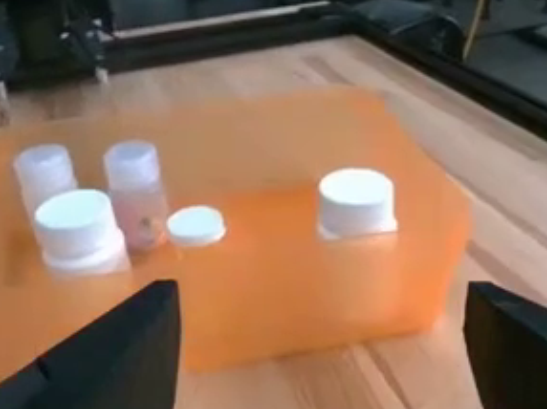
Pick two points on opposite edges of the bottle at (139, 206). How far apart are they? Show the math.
Actual size ≈ 6.4 cm
Opposite edges: (128, 143), (147, 248)
Apparent size = √((147 - 128)² + (248 - 143)²) = 107 px
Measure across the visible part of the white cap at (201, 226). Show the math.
Actual size ≈ 2.6 cm
Opposite edges: (169, 226), (224, 226)
Apparent size = 224 - 169 = 55 px
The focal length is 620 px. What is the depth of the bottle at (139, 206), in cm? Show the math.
Depth = focal length × actual size / apparent size = 620 × 6.4 / 107 = 37.1 cm
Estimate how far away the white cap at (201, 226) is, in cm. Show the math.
Depth = focal length × actual size / apparent size = 620 × 2.6 / 55 = 29.3 cm
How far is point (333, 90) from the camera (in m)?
0.423
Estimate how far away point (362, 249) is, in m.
0.269
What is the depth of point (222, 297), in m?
0.272
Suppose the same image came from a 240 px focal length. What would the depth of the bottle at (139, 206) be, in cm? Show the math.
Depth = focal length × actual size / apparent size = 240 × 6.4 / 107 = 14.4 cm
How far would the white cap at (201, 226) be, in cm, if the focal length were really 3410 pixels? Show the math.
Depth = focal length × actual size / apparent size = 3410 × 2.6 / 55 = 161.2 cm
